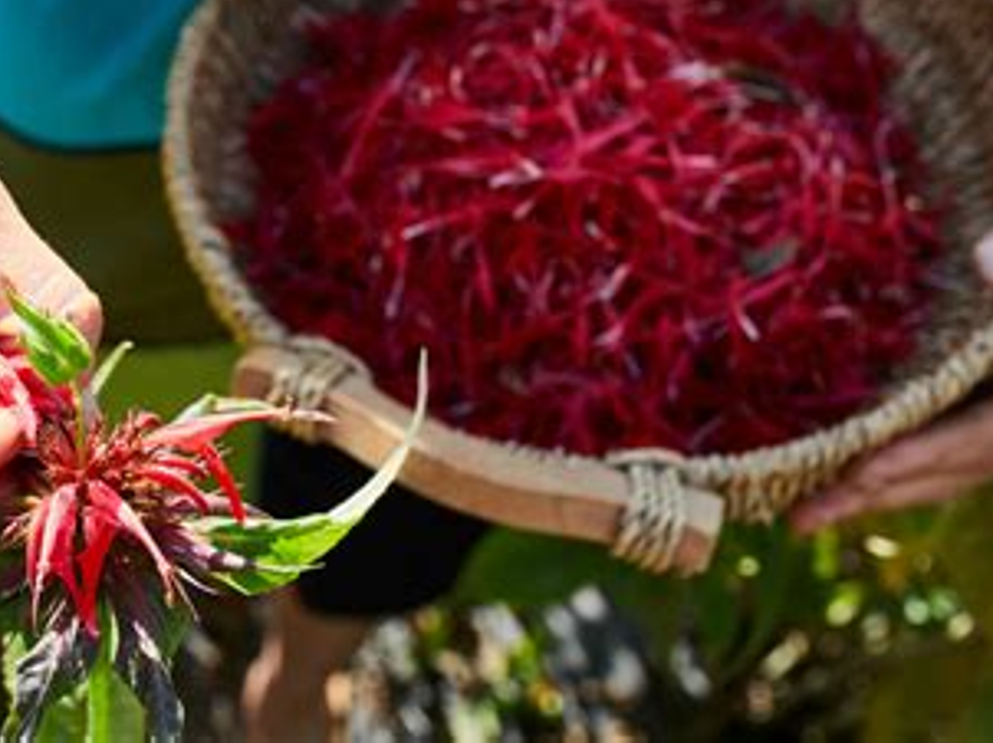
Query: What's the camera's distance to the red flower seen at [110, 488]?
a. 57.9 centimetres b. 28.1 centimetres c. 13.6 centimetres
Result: a.
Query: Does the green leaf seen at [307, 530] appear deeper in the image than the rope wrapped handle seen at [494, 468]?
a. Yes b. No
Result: b.
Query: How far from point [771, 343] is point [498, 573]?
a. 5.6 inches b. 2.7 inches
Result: a.
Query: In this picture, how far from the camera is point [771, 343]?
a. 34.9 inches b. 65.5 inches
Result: a.
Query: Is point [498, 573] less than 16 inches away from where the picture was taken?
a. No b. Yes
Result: a.
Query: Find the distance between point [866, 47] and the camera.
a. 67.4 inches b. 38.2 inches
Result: b.
